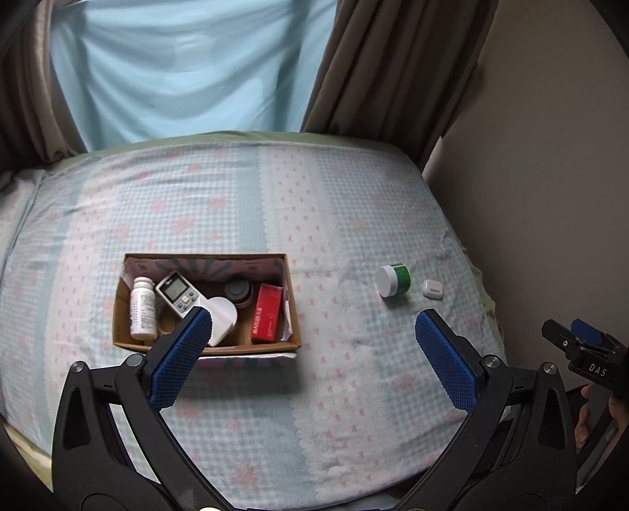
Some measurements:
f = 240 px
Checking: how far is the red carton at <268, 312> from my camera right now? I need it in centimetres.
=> I'd say 43.2 cm.
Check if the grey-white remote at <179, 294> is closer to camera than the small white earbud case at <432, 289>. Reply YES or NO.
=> YES
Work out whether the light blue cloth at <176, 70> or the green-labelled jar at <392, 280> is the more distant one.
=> The light blue cloth is further.
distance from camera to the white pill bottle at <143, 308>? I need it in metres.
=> The depth is 0.336 m.
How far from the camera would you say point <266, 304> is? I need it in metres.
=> Estimated at 0.440 m.
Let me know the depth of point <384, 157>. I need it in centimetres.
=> About 83.7 cm from the camera.
